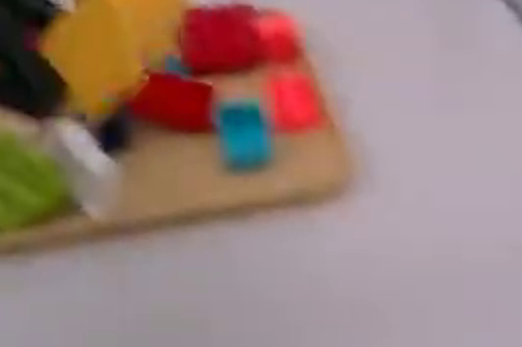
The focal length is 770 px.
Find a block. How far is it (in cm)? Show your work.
Position in the image: (238, 116)
Opposite edges: (221, 139), (269, 129)
Size in pixels = sqrt((269 - 221)^2 + (139 - 129)^2) = 49 px
Physical size: about 3.2 cm
Distance from the camera = focal length * physical size / size in pixels = 770 * 3.2 / 49 = 50.3 cm
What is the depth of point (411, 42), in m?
0.655
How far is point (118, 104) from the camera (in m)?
0.538
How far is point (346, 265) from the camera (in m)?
0.438
